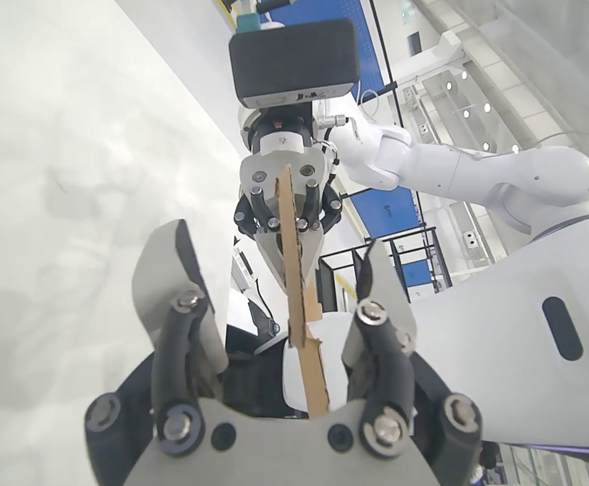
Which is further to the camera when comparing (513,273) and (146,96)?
(146,96)

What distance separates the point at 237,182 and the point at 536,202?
0.562m

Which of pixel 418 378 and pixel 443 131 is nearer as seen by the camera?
pixel 418 378

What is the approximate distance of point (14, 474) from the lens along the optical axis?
18.1 cm

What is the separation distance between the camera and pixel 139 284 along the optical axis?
0.298ft

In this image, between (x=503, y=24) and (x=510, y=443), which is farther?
(x=503, y=24)

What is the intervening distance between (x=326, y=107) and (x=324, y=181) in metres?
0.104

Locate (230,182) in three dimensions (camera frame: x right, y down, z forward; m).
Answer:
(-0.141, -0.134, 0.605)

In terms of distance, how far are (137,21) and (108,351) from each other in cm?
173.1

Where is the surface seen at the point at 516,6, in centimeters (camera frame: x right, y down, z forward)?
(330.4, -351.1, 379.5)

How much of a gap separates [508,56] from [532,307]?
574.7 cm

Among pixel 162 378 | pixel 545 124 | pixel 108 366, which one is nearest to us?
pixel 162 378

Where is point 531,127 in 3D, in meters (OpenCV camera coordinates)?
(3.448, -1.681, 3.894)

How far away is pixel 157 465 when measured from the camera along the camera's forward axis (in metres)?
0.051

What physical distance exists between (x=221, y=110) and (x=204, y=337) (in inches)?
81.80

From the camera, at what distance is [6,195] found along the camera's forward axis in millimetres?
229

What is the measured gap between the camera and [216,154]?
58.1 cm

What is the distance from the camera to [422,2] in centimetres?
469.6

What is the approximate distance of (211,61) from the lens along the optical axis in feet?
6.243

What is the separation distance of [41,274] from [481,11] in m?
6.502

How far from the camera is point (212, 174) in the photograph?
550 mm

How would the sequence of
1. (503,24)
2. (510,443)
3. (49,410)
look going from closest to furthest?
(49,410)
(510,443)
(503,24)

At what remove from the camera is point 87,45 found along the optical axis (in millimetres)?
341
